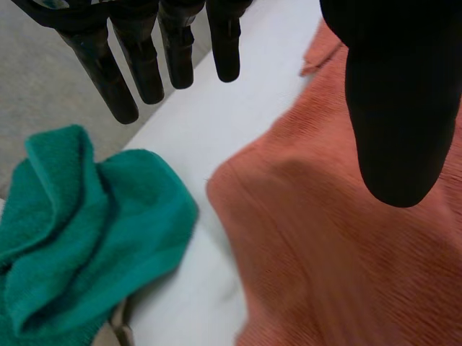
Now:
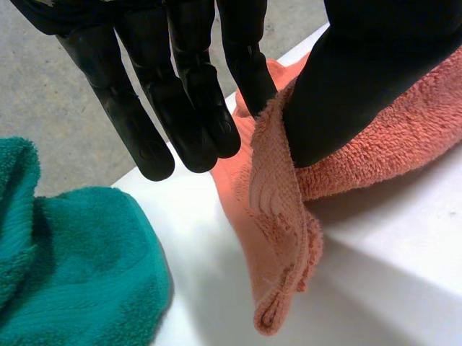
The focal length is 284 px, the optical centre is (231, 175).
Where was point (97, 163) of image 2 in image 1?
[112, 127]
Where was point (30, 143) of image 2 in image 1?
[82, 127]
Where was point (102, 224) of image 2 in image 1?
[141, 175]
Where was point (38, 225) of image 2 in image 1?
[103, 181]
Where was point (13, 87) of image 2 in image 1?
[26, 71]
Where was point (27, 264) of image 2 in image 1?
[106, 206]
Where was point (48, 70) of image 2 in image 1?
[51, 49]
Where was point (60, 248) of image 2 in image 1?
[119, 194]
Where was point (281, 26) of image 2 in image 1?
out of view
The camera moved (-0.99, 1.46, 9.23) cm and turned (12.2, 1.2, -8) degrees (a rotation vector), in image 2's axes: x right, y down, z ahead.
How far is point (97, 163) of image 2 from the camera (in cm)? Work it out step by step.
Match in image 1: (112, 127)
Lens distortion: small
Without the rotation = (112, 127) rotated by (-12.2, -1.2, 8) degrees = (111, 171)
Parallax in x = 111 - 97 = 14 px
Pixels from centre = 111 - 231 = -120 px
Depth = (focal length * move right - pixels from centre * move ahead) / parallax = (284 * (-0.99) - (-120) * 9.23) / 14 = (-281.16 - (-1107.6)) / 14 = 826.44 / 14 = 59.0 cm
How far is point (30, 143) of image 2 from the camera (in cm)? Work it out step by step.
Match in image 1: (82, 127)
Lens distortion: small
Without the rotation = (82, 127) rotated by (-12.2, -1.2, 8) degrees = (81, 167)
Parallax in x = 81 - 30 = 51 px
Pixels from centre = 81 - 231 = -150 px
Depth = (focal length * move right - pixels from centre * move ahead) / parallax = (284 * (-0.99) - (-150) * 9.23) / 51 = (-281.16 - (-1384.5)) / 51 = 1103.34 / 51 = 21.6 cm
